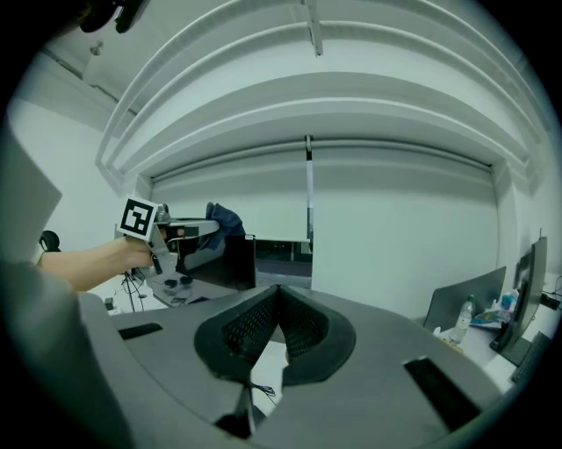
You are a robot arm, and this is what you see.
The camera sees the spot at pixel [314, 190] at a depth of 730 mm.
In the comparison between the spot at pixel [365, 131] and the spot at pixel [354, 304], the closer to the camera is the spot at pixel [354, 304].
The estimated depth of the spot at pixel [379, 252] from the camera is 606 mm.
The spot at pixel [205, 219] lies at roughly 259 mm from the camera.
